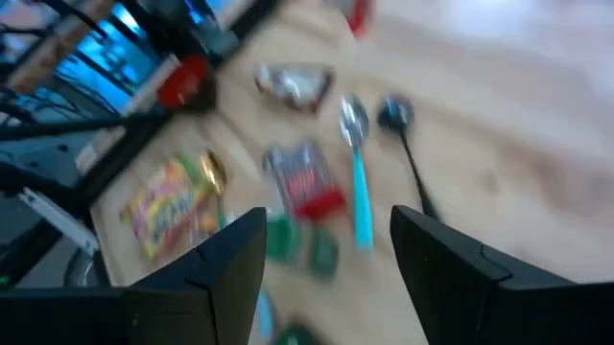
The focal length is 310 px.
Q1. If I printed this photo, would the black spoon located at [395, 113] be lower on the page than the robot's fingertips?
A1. No.

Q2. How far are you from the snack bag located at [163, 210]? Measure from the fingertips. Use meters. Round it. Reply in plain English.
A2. From the fingertips, the distance to the snack bag located at [163, 210] comes to 0.40 meters.

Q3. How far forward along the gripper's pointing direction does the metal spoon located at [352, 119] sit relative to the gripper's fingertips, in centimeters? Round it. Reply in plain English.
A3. Along where the gripper points, the separation between its tips and the metal spoon located at [352, 119] is 31 centimeters.

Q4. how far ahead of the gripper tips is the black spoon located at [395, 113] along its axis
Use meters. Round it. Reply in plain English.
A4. For the fingertips to be even with the black spoon located at [395, 113], the arm must advance 0.29 meters.

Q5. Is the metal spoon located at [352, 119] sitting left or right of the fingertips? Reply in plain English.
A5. Relative to the end effector, the metal spoon located at [352, 119] falls on the right.

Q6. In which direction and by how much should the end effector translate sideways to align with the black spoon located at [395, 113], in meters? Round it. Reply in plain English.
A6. For the fingers to line up with the black spoon located at [395, 113], the hand should shift 0.10 meters to the right.

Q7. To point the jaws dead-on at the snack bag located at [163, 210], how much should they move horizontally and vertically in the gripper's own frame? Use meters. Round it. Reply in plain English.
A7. The alignment correction needed for the snack bag located at [163, 210] in the tool frame is 0.21 meters to the left and 0.15 meters down.

